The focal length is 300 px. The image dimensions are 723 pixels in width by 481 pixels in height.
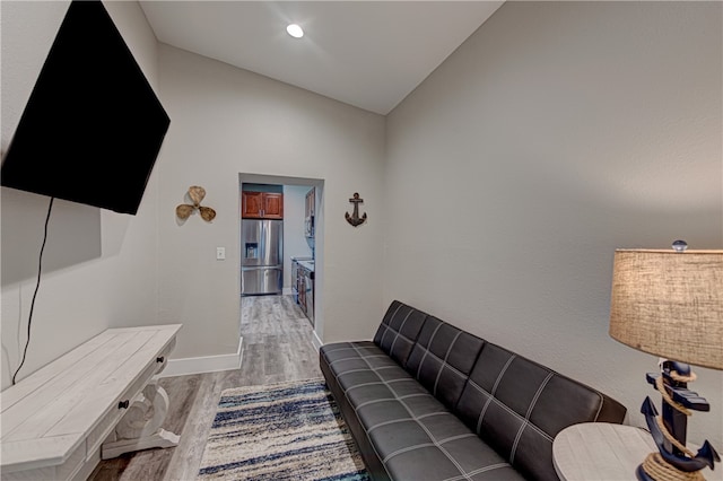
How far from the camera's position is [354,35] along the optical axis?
7.64 feet

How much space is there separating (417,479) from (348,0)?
269 cm

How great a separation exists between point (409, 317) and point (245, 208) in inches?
205

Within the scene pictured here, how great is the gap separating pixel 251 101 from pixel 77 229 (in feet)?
6.99

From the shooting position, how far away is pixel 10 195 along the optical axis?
1228 mm

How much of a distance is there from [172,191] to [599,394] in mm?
3539

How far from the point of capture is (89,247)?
183cm

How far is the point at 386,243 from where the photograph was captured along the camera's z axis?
3.62 m

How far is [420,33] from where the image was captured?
2.21 metres

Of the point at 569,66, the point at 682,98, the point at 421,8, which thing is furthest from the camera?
the point at 421,8

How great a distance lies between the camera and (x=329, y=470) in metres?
1.78

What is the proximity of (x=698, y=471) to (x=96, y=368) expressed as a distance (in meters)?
2.28

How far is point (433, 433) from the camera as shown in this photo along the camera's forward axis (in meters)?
1.51

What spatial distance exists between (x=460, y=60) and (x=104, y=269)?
9.75ft

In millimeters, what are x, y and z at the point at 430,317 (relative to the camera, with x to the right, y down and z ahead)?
(557, 620, 2395)

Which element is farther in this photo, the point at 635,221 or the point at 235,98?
the point at 235,98

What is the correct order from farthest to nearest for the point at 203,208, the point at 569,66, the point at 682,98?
the point at 203,208, the point at 569,66, the point at 682,98

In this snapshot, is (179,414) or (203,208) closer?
(179,414)

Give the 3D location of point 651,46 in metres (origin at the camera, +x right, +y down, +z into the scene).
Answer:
(1.15, -0.77, 1.19)

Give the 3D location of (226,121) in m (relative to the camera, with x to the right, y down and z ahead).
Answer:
(-1.41, -1.25, 3.13)

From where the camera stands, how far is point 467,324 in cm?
220

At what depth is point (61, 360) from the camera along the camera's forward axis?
4.93 feet

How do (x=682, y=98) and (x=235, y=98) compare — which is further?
(x=235, y=98)
